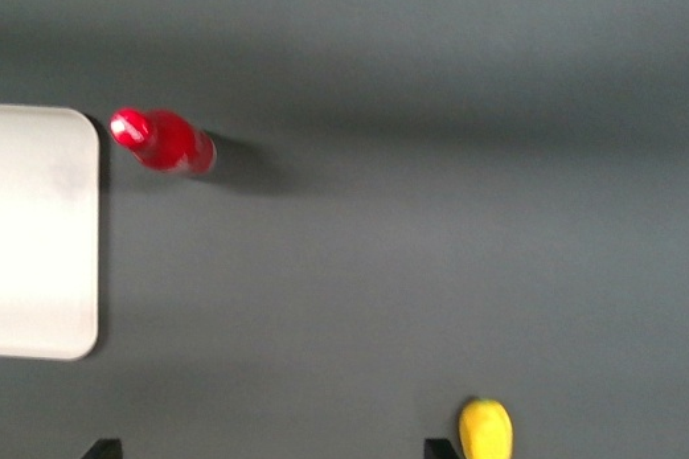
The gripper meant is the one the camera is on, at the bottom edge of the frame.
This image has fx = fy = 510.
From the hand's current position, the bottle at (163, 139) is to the left.
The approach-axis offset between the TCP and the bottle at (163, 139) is 0.255m.
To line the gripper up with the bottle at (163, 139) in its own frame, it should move 0.097m to the left and 0.125m up.
